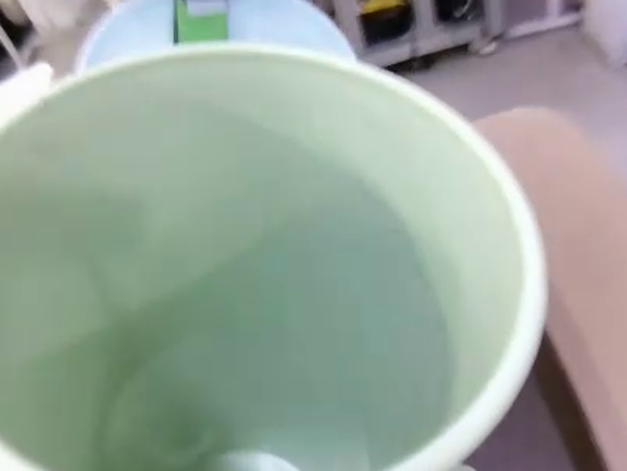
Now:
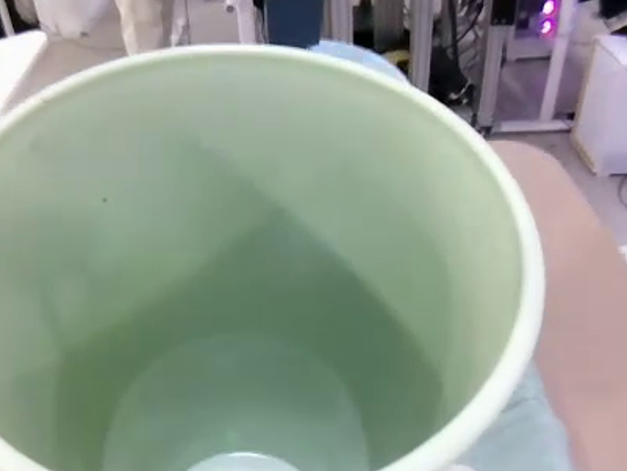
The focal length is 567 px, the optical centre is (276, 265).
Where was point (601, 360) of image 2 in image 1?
out of view
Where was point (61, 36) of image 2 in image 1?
[58, 30]
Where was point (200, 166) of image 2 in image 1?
[290, 416]
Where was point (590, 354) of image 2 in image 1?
[623, 326]
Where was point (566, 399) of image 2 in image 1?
[605, 374]
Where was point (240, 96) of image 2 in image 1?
[310, 381]
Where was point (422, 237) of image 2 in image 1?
moved
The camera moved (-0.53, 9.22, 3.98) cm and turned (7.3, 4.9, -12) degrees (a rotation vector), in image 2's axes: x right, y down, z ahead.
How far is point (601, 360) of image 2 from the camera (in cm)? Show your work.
Same point in image 1: out of view, so can't triangulate
Depth ~ 37.7 cm
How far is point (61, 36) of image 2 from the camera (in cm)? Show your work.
Same point in image 1: (58, 30)
Lens distortion: too large to triangulate
Depth ~ 326.0 cm
